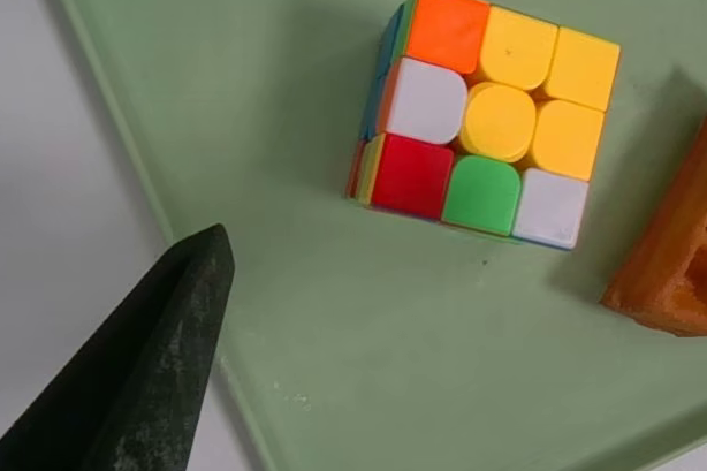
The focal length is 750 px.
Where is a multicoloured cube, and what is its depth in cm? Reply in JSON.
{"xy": [492, 81], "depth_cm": 18.6}
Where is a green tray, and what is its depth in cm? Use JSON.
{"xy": [456, 397], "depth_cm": 24.9}
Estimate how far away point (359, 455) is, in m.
0.243
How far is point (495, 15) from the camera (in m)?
0.183
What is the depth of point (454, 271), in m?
0.245
